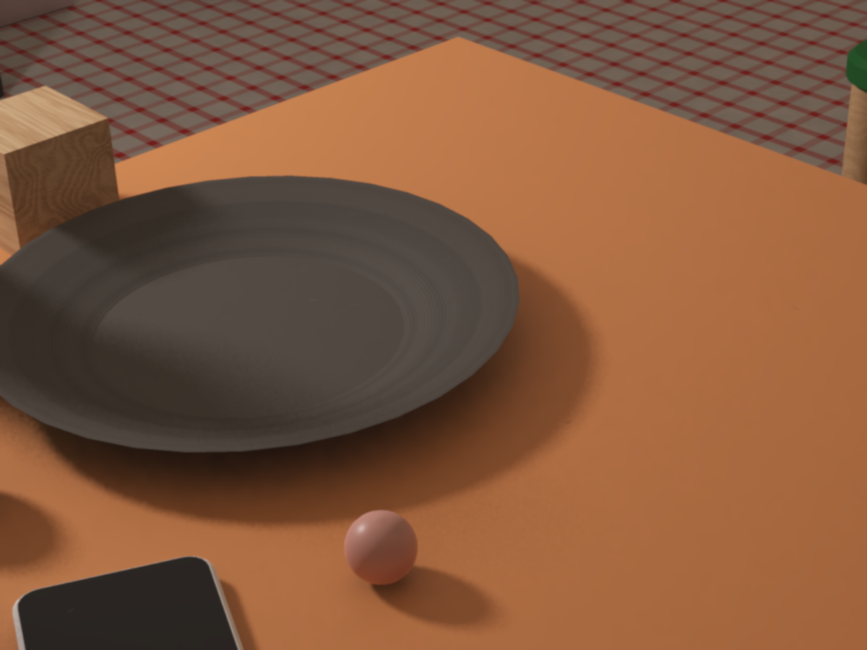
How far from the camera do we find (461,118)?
951 mm

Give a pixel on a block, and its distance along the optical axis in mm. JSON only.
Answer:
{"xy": [50, 164], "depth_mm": 808}

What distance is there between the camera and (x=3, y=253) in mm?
827

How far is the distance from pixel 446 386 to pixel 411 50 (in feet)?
7.119

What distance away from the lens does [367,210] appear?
32.25 inches

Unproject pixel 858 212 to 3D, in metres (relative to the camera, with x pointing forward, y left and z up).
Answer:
(0.841, -0.210, 0.056)

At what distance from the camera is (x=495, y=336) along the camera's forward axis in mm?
706

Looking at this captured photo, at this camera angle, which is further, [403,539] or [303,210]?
[303,210]

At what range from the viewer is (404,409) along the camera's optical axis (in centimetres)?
65.9

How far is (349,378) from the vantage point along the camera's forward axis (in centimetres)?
71.4

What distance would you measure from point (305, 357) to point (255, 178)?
0.145m

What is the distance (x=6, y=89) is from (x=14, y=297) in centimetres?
203.2

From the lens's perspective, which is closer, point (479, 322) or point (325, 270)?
point (479, 322)

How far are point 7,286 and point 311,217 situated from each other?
150 mm

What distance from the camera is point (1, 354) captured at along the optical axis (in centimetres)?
71.0

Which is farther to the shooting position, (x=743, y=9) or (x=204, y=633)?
(x=743, y=9)

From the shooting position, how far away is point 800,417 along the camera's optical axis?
0.687 m

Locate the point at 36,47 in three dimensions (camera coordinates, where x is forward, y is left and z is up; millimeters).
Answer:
(2844, 665, 465)
